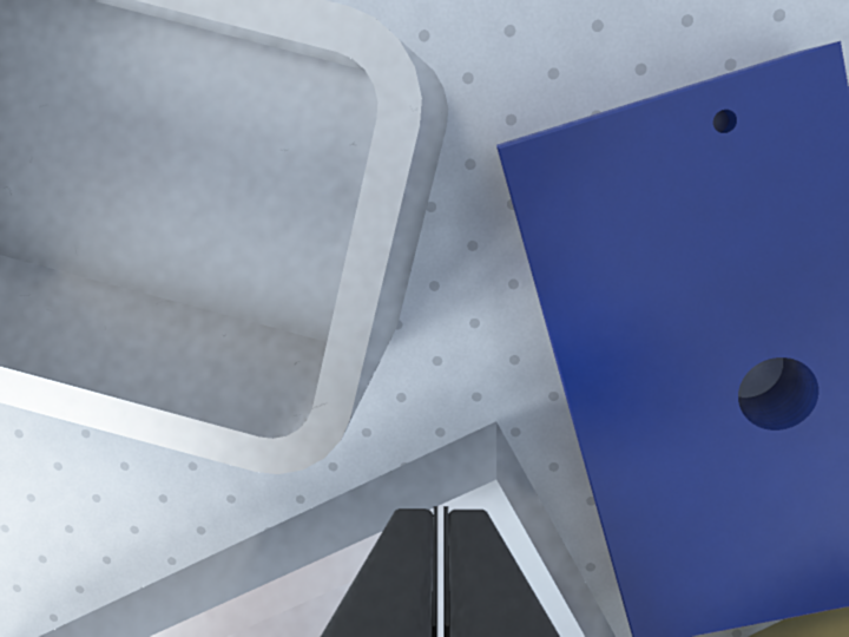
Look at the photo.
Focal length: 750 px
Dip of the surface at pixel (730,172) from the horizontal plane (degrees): 0
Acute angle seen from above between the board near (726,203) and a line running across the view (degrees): 73
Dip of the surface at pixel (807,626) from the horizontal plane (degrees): 90
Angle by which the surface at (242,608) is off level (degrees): 0
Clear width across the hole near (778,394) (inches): 0.6
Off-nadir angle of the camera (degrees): 15
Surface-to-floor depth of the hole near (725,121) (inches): 0.2
